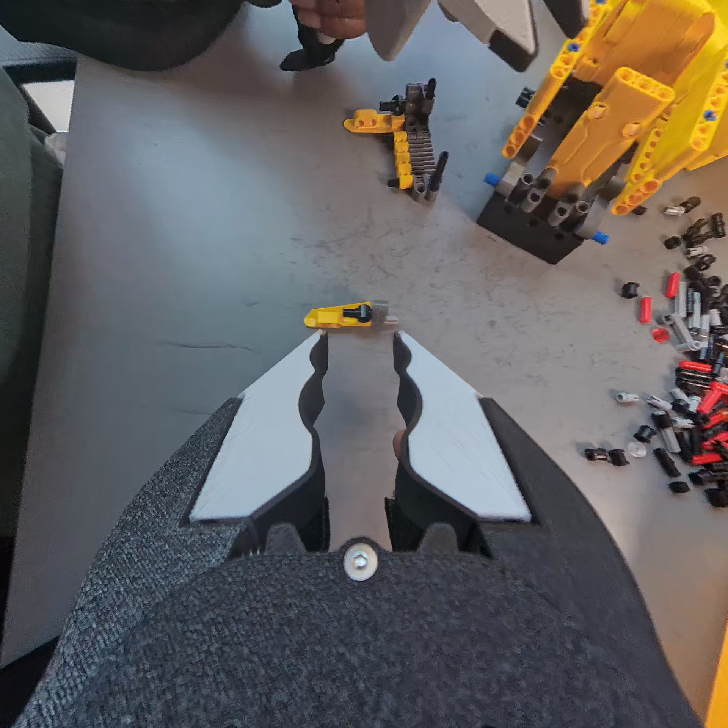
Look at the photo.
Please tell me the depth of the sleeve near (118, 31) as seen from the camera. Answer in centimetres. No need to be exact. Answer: 19 cm
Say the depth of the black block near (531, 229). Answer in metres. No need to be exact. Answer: 0.18 m
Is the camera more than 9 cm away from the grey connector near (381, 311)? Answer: yes
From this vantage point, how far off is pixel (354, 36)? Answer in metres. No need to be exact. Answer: 0.17 m
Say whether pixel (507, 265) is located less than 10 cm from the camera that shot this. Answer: no
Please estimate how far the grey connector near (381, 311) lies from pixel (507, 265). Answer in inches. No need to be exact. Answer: 4 in
